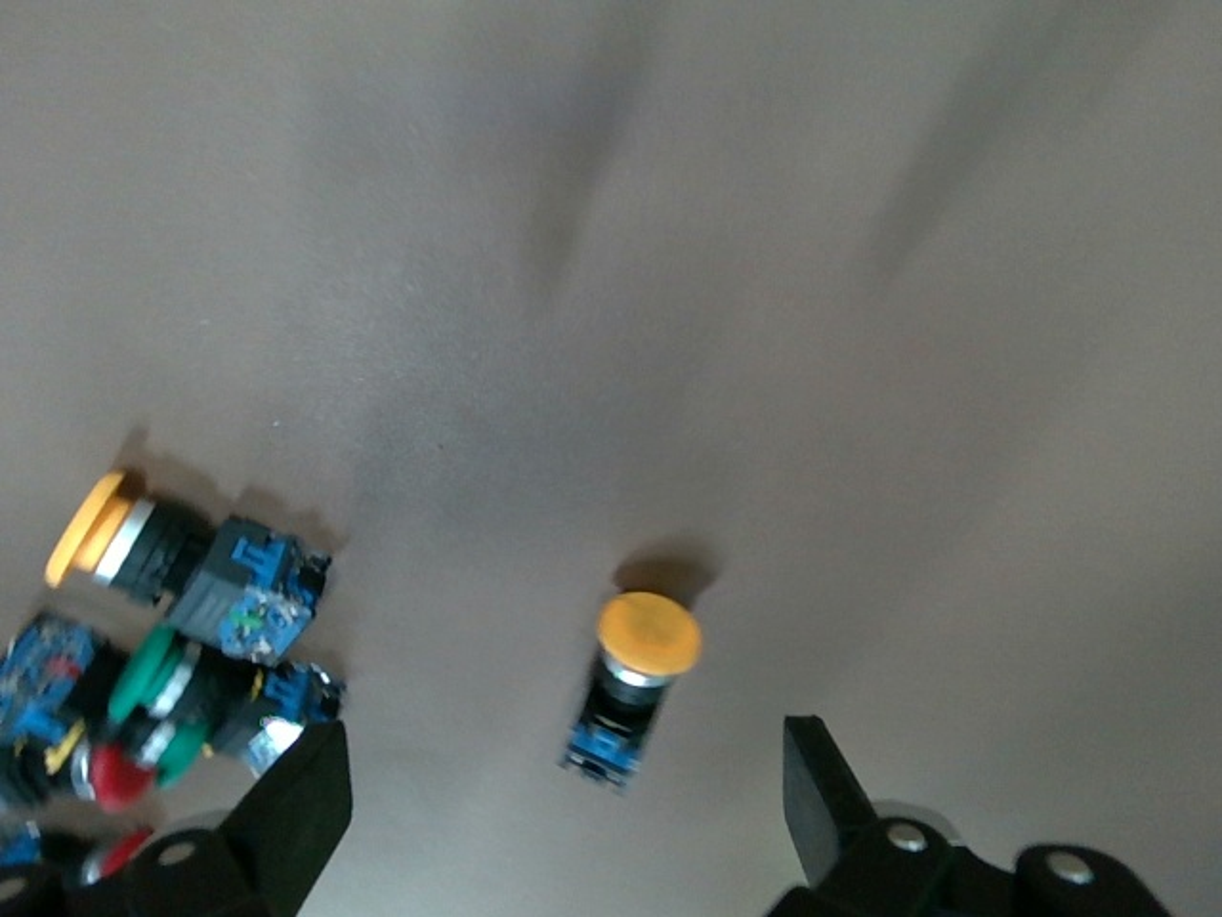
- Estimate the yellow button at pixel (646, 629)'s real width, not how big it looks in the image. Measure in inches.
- 1.5 inches or so.
